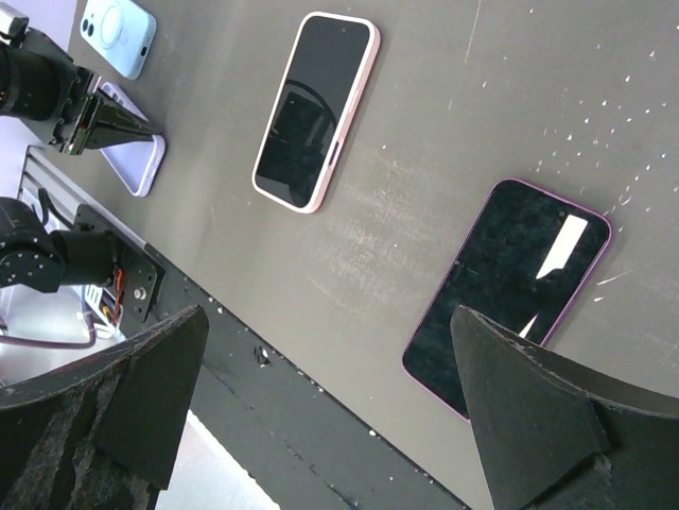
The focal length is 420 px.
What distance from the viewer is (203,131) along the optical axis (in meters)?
0.420

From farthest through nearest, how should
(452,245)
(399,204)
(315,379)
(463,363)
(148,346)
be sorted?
(315,379) → (399,204) → (452,245) → (463,363) → (148,346)

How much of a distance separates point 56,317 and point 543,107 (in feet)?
2.160

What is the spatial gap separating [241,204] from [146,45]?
24.4 centimetres

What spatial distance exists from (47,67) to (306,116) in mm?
227

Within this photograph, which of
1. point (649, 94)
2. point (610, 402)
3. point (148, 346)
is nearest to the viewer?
point (610, 402)

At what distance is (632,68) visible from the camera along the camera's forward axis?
22.3cm

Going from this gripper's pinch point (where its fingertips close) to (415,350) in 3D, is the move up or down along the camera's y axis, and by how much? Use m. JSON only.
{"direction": "down", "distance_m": 0.042}

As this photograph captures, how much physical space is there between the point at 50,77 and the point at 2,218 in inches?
5.73

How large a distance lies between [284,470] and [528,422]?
0.309 metres

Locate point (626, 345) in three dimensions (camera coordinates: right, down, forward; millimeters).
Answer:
(156, 47, 224)

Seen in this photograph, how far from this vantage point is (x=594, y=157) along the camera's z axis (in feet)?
0.763

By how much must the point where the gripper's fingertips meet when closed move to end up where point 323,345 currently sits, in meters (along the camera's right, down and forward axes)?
(-0.009, 0.050, 0.188)

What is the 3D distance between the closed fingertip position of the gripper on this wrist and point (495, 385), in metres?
0.062

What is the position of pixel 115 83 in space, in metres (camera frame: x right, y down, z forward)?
(-0.280, -0.219, 0.514)

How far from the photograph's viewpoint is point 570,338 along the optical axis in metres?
0.239

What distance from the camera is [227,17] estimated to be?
400 mm

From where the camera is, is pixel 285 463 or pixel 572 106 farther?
pixel 285 463

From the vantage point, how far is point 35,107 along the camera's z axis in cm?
34.8

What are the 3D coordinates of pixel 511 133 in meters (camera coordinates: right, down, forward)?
(0.107, -0.078, 0.257)

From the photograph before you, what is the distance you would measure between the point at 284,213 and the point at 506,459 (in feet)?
0.938

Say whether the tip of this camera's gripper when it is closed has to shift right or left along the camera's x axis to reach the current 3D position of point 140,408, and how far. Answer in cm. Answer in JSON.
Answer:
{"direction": "left", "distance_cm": 4.4}

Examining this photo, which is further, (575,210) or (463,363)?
(575,210)

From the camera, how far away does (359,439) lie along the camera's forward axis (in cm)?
31.6

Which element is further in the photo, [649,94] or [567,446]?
[649,94]

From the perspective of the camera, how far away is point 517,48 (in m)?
0.255

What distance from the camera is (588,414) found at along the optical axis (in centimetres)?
7.0
